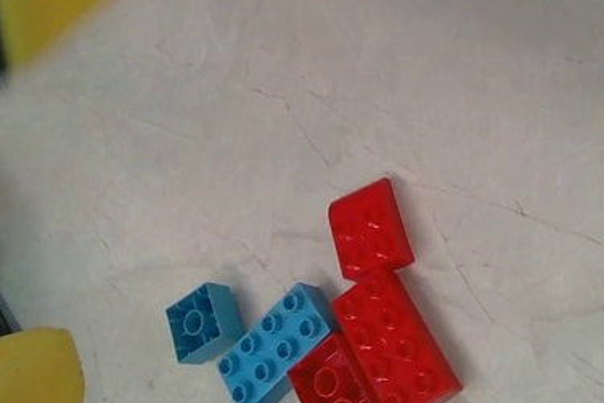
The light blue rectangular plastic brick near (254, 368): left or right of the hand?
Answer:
left
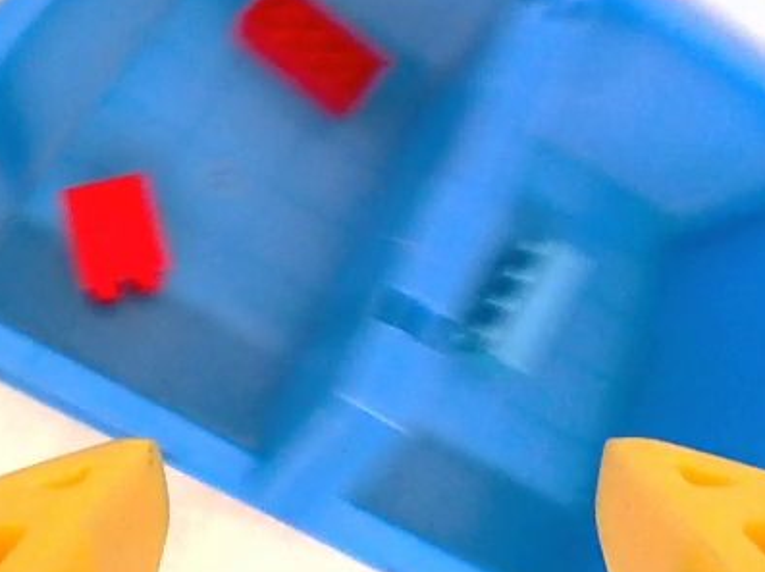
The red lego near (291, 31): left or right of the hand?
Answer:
left
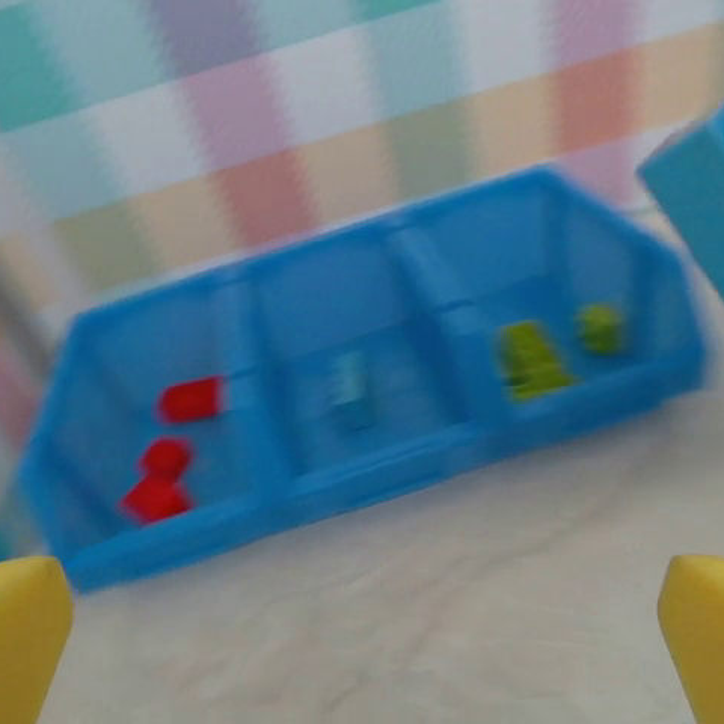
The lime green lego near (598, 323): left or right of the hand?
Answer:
right
